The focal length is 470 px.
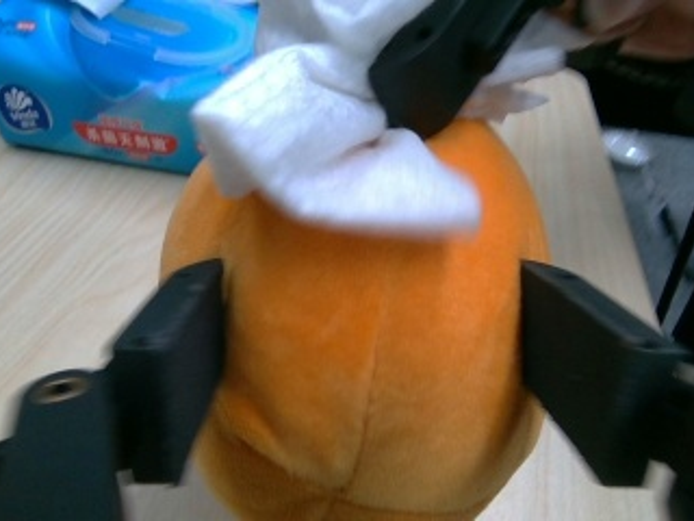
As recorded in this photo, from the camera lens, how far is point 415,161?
0.086 metres

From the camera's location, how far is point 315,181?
0.076 meters

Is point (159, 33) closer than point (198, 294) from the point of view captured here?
No

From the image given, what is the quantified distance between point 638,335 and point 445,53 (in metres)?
0.059

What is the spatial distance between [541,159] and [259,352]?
27.9 centimetres

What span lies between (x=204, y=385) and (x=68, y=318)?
0.158 meters

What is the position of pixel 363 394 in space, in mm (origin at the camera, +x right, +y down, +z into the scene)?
(2, 21, 74)

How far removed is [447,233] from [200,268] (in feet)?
0.143

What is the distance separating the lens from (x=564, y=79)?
0.394 m

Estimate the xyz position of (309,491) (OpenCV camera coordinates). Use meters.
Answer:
(-0.006, 0.038, 0.077)

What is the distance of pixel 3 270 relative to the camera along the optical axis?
21.5cm

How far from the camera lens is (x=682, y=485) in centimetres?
5.9

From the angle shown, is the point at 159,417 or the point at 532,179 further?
the point at 532,179

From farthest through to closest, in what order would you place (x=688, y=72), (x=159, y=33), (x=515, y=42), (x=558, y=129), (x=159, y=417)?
(x=558, y=129), (x=159, y=33), (x=688, y=72), (x=515, y=42), (x=159, y=417)

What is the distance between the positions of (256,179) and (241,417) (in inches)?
1.59

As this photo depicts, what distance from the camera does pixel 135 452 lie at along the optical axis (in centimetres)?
6.4

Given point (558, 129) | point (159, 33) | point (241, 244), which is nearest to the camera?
point (241, 244)

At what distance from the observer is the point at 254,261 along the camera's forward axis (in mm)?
82

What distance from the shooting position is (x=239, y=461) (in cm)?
8.2

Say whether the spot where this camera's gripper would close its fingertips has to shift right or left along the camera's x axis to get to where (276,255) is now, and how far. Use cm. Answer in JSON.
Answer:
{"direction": "left", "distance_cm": 1.7}

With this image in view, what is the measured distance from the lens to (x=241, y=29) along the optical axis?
278 mm

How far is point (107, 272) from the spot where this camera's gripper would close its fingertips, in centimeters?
15.8

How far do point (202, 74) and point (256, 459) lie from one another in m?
0.212

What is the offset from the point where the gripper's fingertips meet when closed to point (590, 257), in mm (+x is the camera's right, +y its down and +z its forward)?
(121, -9, 133)

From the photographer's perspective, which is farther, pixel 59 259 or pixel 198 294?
pixel 59 259

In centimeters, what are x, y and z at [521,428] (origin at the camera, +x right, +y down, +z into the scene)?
(3.3, 3.2, 9.0)

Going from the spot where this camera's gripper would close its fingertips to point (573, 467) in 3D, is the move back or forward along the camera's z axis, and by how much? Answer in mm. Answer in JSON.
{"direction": "forward", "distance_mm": 55}
